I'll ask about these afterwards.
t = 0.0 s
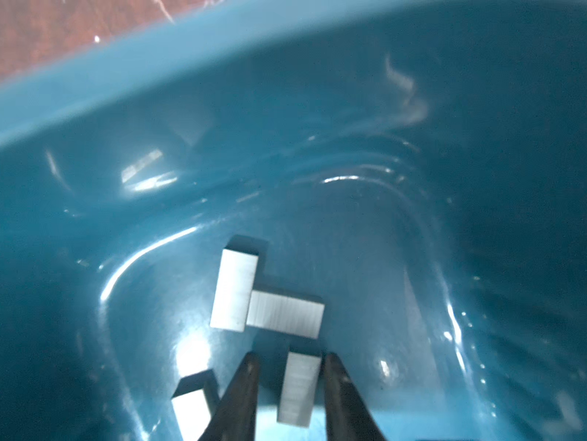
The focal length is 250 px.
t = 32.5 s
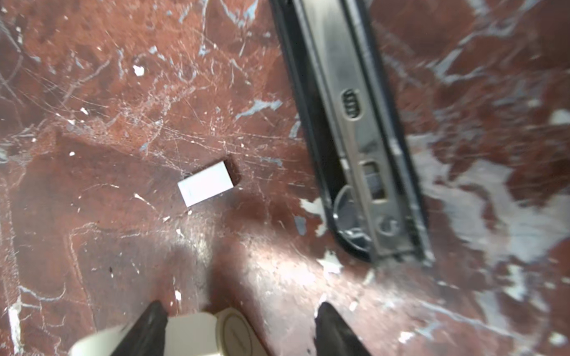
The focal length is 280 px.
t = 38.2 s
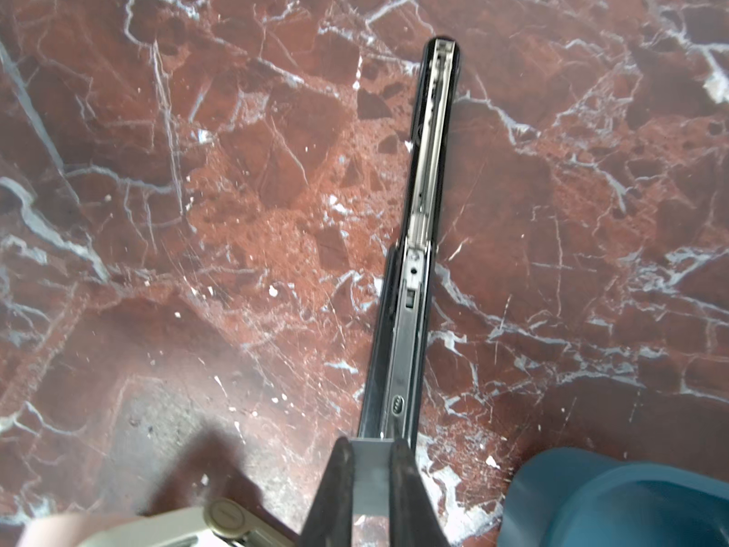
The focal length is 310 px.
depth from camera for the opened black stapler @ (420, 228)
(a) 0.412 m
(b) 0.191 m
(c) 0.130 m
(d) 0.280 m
(b) 0.191 m
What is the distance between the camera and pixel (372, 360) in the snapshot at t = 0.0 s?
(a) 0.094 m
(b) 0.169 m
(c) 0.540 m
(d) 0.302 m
(a) 0.094 m
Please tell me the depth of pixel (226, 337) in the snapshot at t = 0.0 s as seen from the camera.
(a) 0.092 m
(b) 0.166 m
(a) 0.092 m
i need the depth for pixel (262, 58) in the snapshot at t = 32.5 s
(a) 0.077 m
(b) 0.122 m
(b) 0.122 m
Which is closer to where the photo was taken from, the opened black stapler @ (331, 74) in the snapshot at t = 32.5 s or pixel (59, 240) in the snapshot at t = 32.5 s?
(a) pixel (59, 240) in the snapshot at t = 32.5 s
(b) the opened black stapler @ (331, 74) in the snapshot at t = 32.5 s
(b) the opened black stapler @ (331, 74) in the snapshot at t = 32.5 s
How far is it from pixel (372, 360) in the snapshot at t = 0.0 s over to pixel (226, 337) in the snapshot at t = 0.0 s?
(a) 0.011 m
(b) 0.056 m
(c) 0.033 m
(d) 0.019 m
(b) 0.056 m
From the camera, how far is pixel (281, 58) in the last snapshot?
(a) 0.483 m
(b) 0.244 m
(b) 0.244 m
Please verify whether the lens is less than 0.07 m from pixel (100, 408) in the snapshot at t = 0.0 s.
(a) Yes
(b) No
(b) No
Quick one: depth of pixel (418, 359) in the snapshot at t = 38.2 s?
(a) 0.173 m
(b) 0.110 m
(a) 0.173 m
